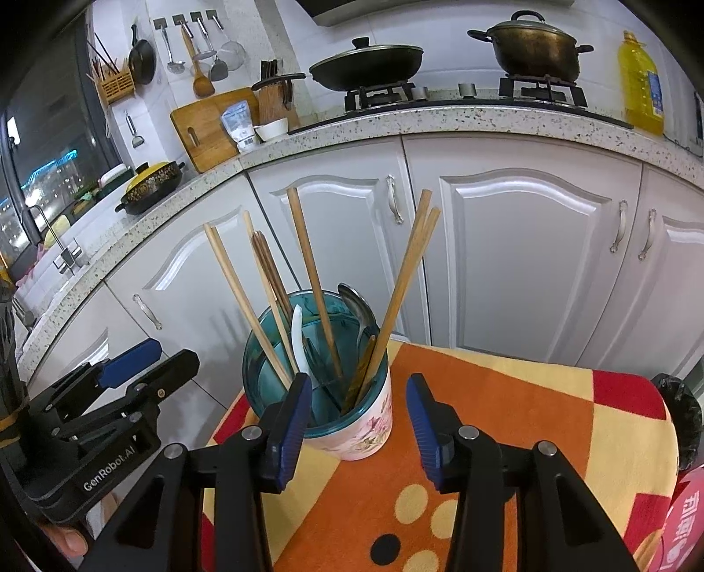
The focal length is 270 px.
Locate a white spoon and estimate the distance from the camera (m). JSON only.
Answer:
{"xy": [298, 339], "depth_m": 0.235}

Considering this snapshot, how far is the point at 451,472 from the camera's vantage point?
6.5 centimetres

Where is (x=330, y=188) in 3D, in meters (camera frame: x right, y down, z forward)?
(-0.056, -0.278, 0.567)

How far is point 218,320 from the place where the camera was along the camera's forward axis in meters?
0.668

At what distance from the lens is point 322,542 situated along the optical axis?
0.196 meters

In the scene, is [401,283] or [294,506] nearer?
[401,283]

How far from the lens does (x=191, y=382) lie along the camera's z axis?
2.018ft

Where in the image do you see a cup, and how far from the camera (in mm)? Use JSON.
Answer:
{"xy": [370, 423], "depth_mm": 195}

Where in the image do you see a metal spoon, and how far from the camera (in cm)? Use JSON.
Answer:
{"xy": [357, 299], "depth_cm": 19.5}

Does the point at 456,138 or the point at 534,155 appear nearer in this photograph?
the point at 534,155

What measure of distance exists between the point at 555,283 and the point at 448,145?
0.346 metres

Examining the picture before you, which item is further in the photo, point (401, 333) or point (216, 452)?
point (401, 333)

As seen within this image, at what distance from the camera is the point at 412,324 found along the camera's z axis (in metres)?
0.781

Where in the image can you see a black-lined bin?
[682,418]

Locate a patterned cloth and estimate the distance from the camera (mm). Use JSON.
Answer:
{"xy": [484, 396], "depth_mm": 267}

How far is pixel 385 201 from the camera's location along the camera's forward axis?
0.525m

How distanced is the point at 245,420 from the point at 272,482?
1.015ft

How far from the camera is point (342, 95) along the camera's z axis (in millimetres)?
842

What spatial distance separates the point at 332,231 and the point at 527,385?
22.13 inches

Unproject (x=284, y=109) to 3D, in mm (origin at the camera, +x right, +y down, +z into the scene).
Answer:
(-260, -751, 776)

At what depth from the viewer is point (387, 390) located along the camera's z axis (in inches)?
7.98

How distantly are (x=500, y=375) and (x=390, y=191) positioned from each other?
0.386 metres
